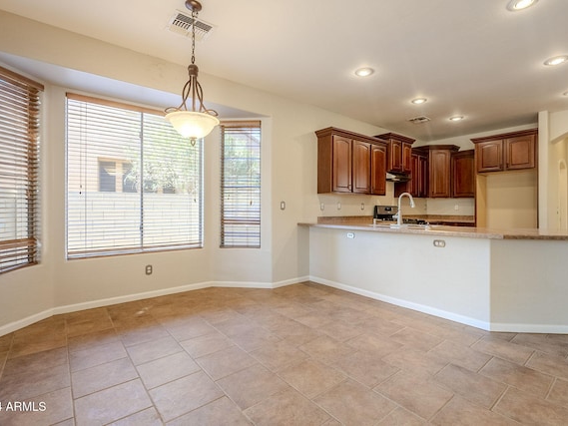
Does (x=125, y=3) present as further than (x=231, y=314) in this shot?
No

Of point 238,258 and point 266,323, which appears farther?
point 238,258

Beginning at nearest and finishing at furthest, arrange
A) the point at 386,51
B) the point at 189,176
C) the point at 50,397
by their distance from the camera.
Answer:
the point at 50,397, the point at 386,51, the point at 189,176

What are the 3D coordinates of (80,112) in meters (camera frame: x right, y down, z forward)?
(-2.25, -1.12, 3.37)

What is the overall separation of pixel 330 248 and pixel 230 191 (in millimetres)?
1684

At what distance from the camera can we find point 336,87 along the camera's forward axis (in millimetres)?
3932

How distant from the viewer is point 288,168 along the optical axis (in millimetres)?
4394

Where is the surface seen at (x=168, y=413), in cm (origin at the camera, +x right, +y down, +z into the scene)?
(-64, 111, 166)

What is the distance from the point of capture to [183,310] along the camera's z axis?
10.9 ft

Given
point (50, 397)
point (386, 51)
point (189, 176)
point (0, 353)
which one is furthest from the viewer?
point (189, 176)

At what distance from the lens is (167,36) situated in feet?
9.42

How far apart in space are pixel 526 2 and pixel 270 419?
3.41 m

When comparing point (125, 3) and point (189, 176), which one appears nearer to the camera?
point (125, 3)

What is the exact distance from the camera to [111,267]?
3.52m

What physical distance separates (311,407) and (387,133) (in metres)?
5.12

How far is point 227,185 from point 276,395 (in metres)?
2.99

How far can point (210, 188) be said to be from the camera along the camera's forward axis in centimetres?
425

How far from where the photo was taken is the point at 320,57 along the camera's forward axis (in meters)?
3.18

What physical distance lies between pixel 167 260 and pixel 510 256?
12.6ft

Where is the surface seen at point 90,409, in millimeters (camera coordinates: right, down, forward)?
(-1086, 1105, 1707)

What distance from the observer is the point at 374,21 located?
2.54m

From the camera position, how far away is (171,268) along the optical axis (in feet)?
13.0

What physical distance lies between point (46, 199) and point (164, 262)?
4.63 ft
